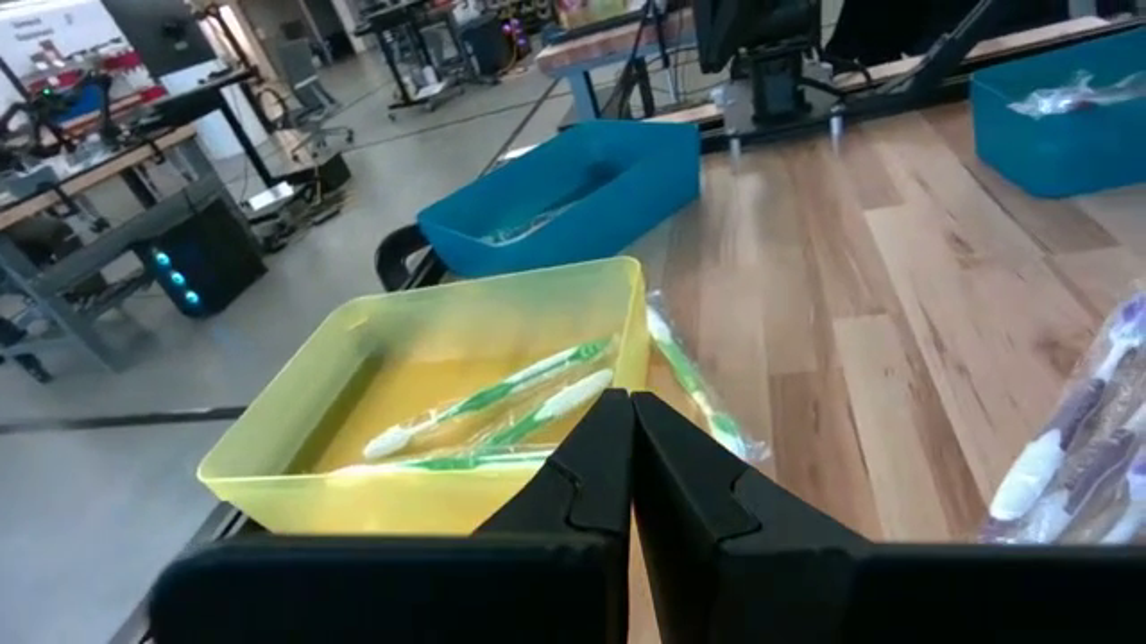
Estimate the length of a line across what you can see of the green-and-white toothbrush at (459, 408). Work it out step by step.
Real span ≈ 18.9 cm
Edges: (364, 453), (611, 338)
Apparent span = √((611 - 364)² + (453 - 338)²) = 272 px
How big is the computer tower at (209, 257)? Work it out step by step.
Real span ≈ 53.1 cm
Edges: (165, 289), (246, 231)
Apparent span = √((246 - 165)² + (289 - 231)²) = 100 px
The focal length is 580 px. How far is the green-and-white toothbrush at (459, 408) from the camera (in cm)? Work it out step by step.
Depth = focal length × real span / apparent span = 580 × 18.9 / 272 = 40.3 cm
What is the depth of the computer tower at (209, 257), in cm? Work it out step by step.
Depth = focal length × real span / apparent span = 580 × 53.1 / 100 = 308.0 cm
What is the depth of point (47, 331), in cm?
296.9
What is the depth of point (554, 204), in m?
0.688
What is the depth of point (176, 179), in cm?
348.7
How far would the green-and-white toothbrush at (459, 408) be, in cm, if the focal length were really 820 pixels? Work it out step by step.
Depth = focal length × real span / apparent span = 820 × 18.9 / 272 = 57.0 cm
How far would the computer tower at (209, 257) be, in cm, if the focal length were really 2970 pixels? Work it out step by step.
Depth = focal length × real span / apparent span = 2970 × 53.1 / 100 = 1577.1 cm
